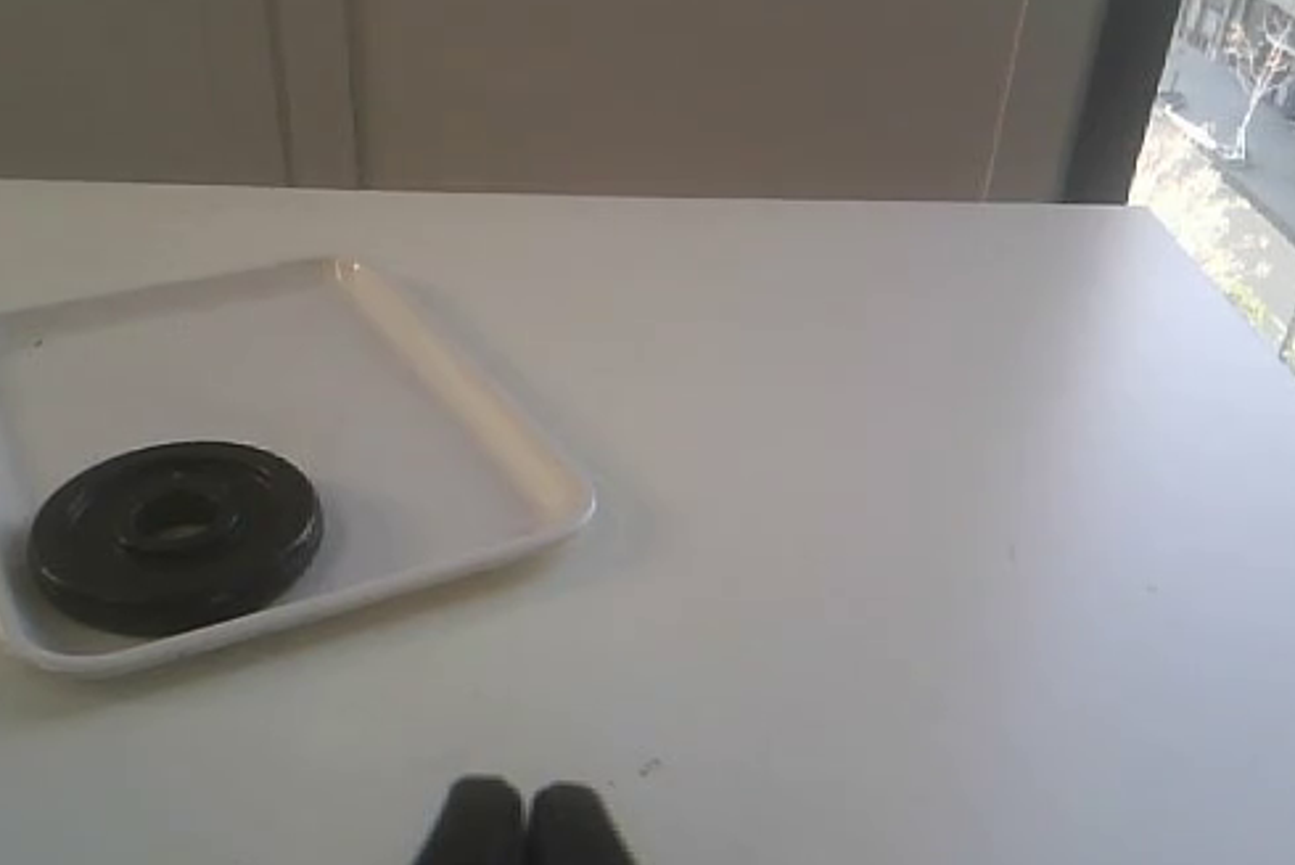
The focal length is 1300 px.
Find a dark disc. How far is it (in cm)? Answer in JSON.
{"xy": [173, 538], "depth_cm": 42.0}
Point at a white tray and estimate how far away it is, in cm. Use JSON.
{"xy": [307, 363], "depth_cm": 55.1}
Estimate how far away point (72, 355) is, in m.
0.560
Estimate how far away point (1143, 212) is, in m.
0.662
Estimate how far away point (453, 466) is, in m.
0.483
